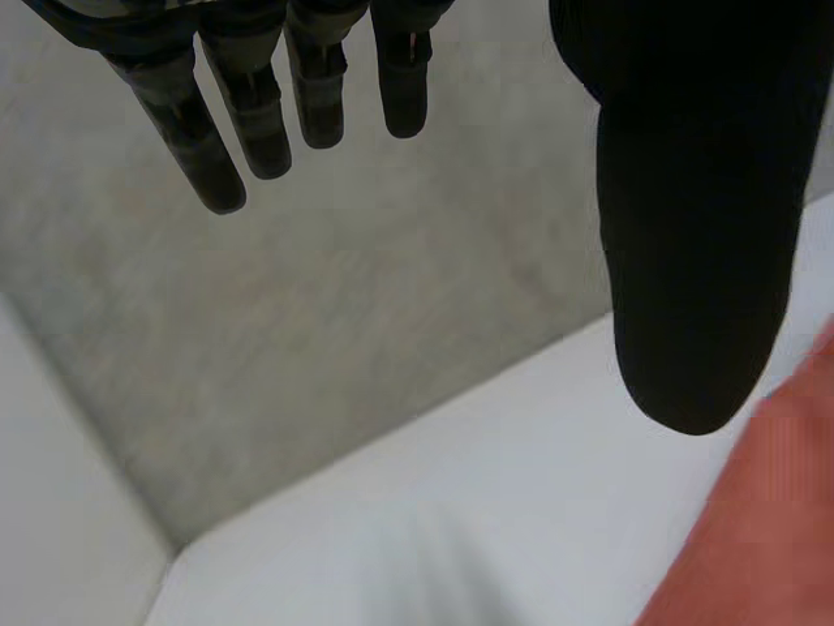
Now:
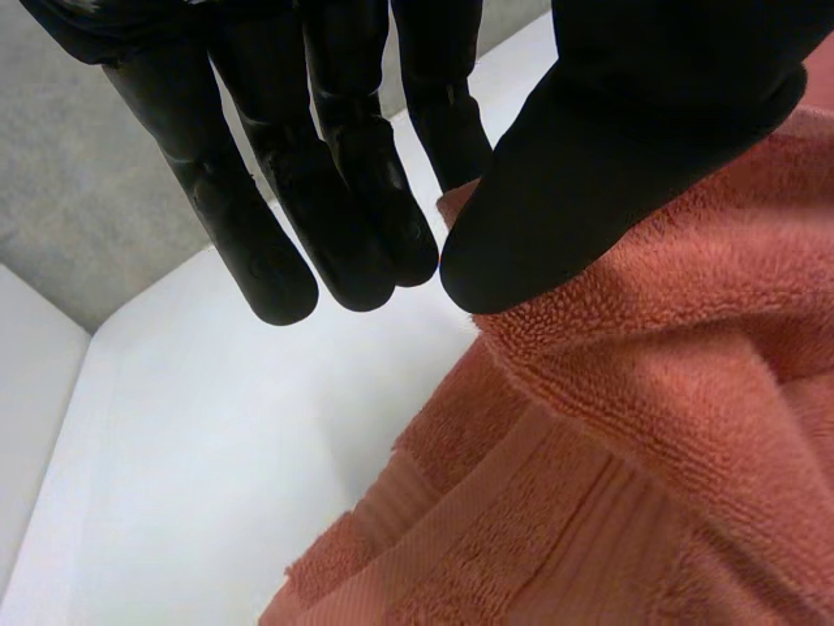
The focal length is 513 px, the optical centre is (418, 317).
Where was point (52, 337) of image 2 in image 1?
[140, 561]
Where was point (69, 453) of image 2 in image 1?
out of view
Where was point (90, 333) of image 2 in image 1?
[177, 550]
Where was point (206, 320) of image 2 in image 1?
[281, 581]
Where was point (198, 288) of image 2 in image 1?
[281, 535]
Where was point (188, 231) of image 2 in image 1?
[284, 466]
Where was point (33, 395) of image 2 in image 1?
out of view
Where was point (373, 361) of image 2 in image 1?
out of view
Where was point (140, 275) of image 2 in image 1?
[231, 503]
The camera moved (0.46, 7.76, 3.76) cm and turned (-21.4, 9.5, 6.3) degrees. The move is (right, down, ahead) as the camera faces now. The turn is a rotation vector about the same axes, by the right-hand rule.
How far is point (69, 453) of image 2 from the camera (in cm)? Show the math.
In image 1: out of view, so can't triangulate
Estimated depth ≈ 43.0 cm
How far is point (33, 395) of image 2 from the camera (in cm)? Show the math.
In image 1: out of view, so can't triangulate
Estimated depth ≈ 47.6 cm
